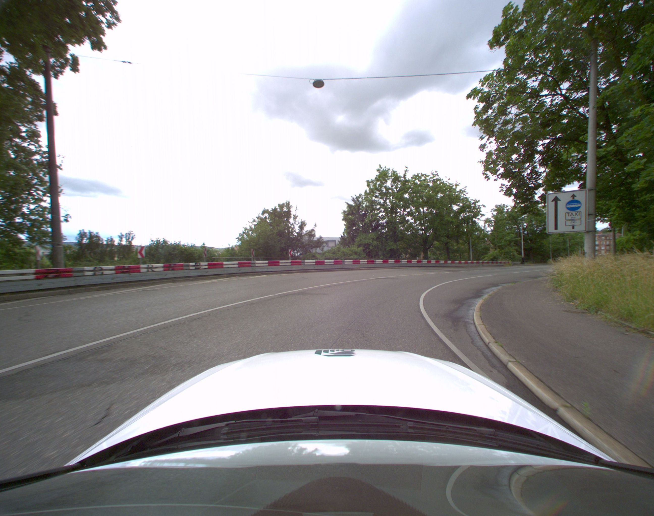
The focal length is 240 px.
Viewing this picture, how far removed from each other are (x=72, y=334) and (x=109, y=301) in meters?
3.62

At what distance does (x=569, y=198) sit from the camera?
11.9 meters

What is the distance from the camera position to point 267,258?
65.5ft

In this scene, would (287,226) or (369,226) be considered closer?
(287,226)

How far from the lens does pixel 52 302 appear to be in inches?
280

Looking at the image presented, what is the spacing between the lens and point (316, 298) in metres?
8.70

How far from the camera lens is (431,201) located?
3189 centimetres

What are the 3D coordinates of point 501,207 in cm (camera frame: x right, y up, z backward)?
(3693, 1047, -5308)

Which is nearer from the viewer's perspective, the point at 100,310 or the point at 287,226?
the point at 100,310

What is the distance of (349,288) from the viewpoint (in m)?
11.2

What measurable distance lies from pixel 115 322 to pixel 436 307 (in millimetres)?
8211

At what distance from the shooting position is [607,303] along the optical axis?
17.8 ft

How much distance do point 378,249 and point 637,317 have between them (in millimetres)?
24441

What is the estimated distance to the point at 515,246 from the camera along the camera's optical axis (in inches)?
2359

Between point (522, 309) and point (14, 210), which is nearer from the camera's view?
point (522, 309)

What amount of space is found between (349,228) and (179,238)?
58.5 feet

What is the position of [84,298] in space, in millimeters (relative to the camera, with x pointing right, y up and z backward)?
(-7769, -1316, -7705)

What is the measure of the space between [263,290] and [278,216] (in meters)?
15.7

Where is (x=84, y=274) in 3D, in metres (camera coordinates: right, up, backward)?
(-9.33, -0.67, -9.25)

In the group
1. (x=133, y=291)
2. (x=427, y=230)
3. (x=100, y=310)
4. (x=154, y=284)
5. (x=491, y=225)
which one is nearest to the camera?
(x=100, y=310)

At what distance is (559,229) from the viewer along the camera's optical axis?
10570 millimetres

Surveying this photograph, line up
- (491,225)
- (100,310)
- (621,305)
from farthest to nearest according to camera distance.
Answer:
1. (491,225)
2. (100,310)
3. (621,305)

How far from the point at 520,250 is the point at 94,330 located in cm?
7635
